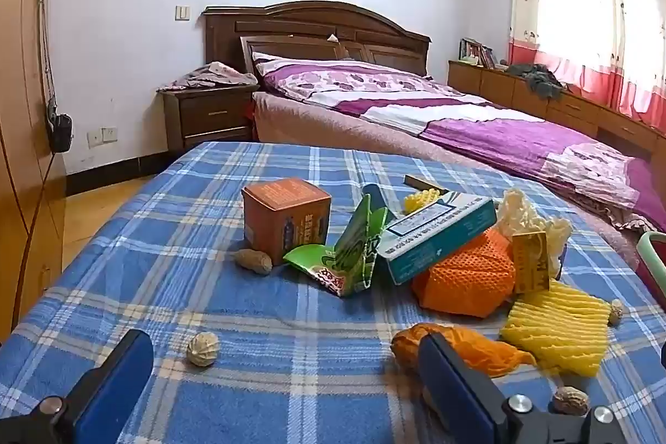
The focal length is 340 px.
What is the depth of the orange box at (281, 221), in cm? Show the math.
Actual size ~ 6.1 cm
Edges: (243, 221), (328, 222)
Size in the image = sqrt((328 - 243)**2 + (222 - 221)**2) = 85 px
Distance from the camera = focal length * actual size / size in the image = 340 * 6.1 / 85 = 24.4 cm
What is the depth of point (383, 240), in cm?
22.3
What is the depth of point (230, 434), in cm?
12.9
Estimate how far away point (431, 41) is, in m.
2.632
